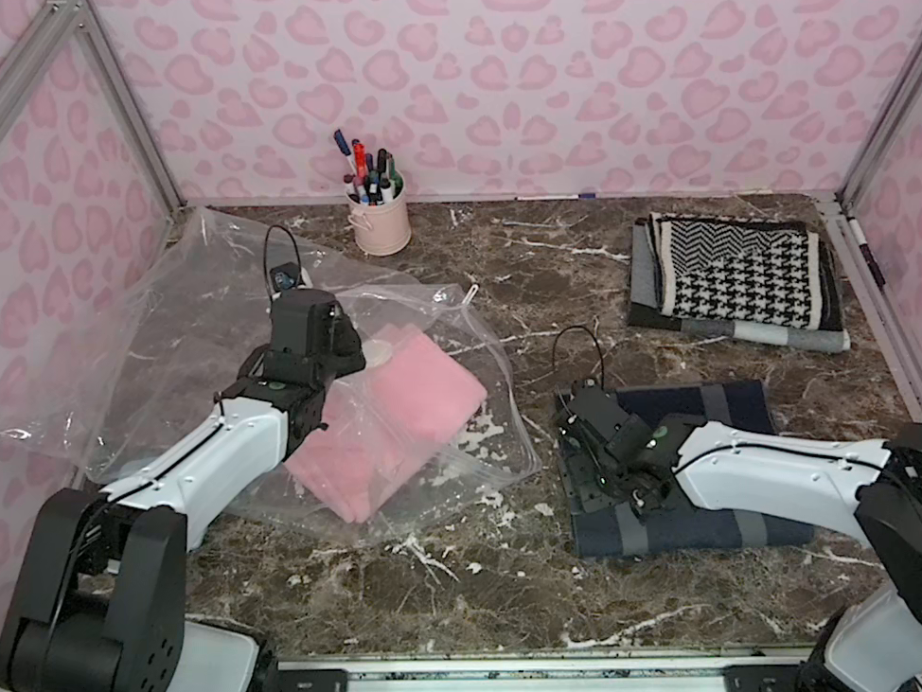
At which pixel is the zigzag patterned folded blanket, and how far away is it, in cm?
(675, 239), 108.9 cm
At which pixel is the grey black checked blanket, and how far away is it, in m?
(831, 335), 1.022 m
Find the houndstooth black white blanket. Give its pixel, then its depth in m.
(712, 267), 1.063 m
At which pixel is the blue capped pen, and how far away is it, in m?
(339, 139), 1.086 m
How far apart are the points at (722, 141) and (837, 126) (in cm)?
18.3
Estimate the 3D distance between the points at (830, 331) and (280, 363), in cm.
77.8
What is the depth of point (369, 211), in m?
1.088
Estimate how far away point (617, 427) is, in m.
0.712
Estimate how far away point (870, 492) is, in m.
0.482
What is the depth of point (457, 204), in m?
1.227
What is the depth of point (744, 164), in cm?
122.2
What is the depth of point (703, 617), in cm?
80.9
